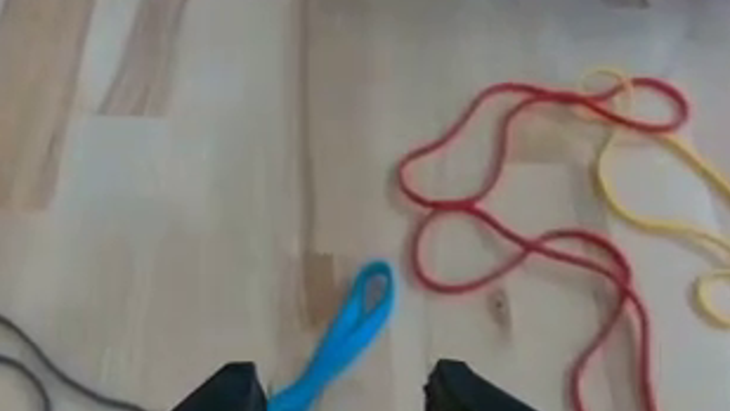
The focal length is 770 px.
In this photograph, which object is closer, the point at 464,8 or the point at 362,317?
the point at 362,317

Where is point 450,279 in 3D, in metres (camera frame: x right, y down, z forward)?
(0.031, 0.028, 0.291)

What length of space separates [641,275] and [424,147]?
9.8 cm

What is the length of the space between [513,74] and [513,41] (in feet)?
0.068

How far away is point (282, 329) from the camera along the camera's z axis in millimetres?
272

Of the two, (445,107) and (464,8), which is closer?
(445,107)

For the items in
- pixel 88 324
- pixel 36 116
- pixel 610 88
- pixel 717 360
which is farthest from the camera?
pixel 610 88

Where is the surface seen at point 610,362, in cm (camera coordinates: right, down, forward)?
(8.7, 5.6, 28.0)

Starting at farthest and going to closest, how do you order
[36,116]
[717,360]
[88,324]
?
[36,116]
[717,360]
[88,324]

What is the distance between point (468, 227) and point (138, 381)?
0.138 metres

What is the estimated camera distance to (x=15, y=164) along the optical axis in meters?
0.299

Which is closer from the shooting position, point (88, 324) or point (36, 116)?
point (88, 324)

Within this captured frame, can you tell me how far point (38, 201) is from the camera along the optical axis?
290mm

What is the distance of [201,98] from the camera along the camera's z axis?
32.9 cm

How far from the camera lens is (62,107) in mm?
319

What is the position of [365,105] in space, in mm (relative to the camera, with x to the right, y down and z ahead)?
(-1, -43, 337)

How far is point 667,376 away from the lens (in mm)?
279

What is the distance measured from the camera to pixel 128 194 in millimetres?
297

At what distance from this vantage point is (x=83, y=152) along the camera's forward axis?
0.307 m

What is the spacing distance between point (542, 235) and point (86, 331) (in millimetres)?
176

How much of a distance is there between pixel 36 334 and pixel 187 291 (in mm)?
56

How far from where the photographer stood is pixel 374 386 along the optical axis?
26.3cm

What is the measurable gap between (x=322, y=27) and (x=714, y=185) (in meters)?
0.181
